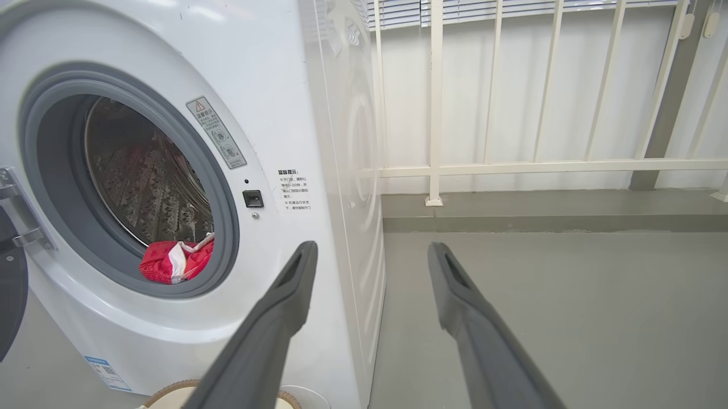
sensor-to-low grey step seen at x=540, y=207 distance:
1158 mm
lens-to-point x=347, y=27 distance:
378 mm
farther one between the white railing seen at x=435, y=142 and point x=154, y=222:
the white railing seen at x=435, y=142
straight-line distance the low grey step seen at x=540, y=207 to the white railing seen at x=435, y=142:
519 mm
